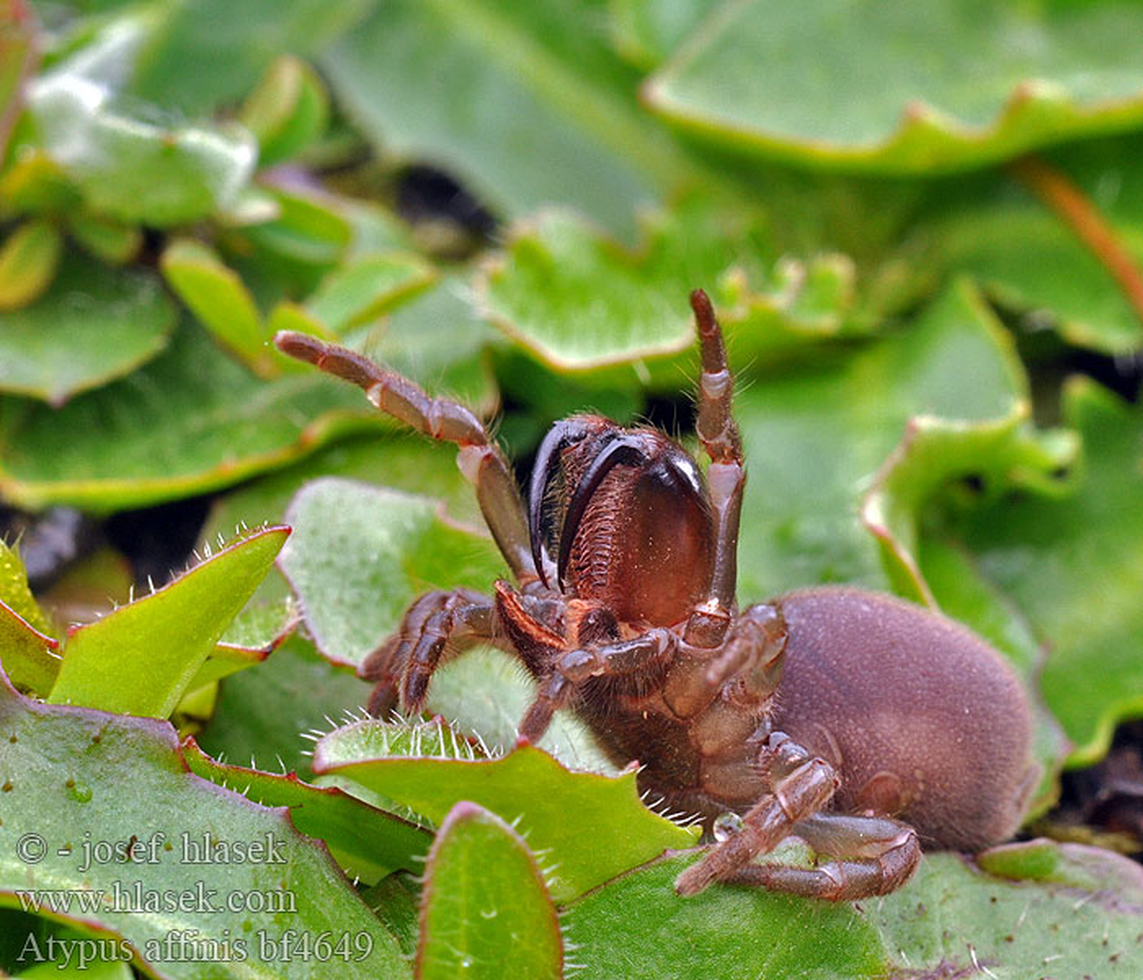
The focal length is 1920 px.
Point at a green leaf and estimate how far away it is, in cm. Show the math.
Pixel: (655, 285)
Edges: (479, 288), (851, 291)
Size in pixels = sqrt((851 - 479)^2 + (291 - 288)^2) = 372 px
Actual size: about 1.1 cm
Depth = focal length * actual size / size in pixels = 1920 * 1.1 / 372 = 5.7 cm
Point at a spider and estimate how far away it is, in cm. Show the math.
Pixel: (701, 662)
Edges: (276, 342), (1001, 838)
Size in pixels = sqrt((1001 - 276)^2 + (838 - 342)^2) = 878 px
Actual size: about 2.0 cm
Depth = focal length * actual size / size in pixels = 1920 * 2.0 / 878 = 4.4 cm
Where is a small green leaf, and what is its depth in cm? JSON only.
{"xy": [523, 799], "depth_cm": 3.9}
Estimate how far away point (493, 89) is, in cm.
7.0
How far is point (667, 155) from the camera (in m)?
0.068
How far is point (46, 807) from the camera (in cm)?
3.8
